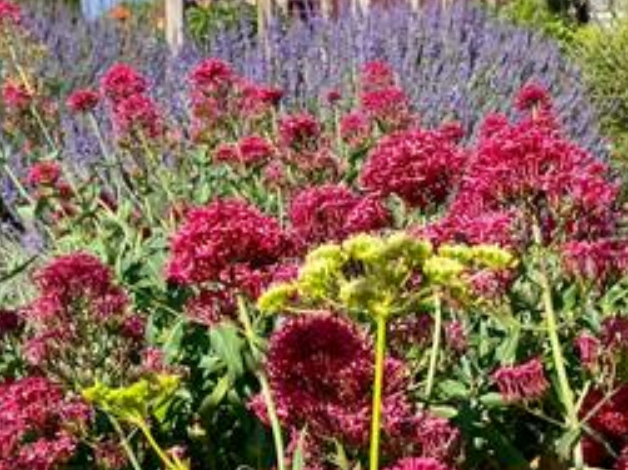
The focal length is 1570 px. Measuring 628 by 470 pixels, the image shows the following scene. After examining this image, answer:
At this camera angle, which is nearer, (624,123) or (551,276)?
(551,276)

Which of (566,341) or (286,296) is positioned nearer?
(286,296)

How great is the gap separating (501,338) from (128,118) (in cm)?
166

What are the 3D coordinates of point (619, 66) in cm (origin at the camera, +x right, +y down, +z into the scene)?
(221, -122, 1139)

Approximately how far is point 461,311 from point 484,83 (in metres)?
5.47

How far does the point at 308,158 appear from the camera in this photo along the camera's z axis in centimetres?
358

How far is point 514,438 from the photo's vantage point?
2.83 metres

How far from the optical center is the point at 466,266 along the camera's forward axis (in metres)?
1.82

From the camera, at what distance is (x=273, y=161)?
12.9 feet

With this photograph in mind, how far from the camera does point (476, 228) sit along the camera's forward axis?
7.35ft

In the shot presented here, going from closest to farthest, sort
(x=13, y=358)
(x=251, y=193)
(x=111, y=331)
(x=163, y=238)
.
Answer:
1. (x=111, y=331)
2. (x=13, y=358)
3. (x=163, y=238)
4. (x=251, y=193)

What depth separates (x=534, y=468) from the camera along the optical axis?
2.67 metres

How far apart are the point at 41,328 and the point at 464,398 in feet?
2.25

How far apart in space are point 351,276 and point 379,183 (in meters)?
0.48

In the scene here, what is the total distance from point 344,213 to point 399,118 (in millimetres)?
1659

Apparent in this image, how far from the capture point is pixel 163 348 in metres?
2.79

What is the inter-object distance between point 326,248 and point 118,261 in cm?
163

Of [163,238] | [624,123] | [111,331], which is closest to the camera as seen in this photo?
[111,331]

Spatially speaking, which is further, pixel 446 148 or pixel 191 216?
pixel 446 148

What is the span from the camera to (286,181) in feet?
12.2

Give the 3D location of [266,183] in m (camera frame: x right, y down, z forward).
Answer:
(-0.12, -0.13, 4.04)

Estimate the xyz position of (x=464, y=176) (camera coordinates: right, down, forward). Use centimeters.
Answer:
(25, -10, 260)

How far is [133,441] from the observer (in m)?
2.64
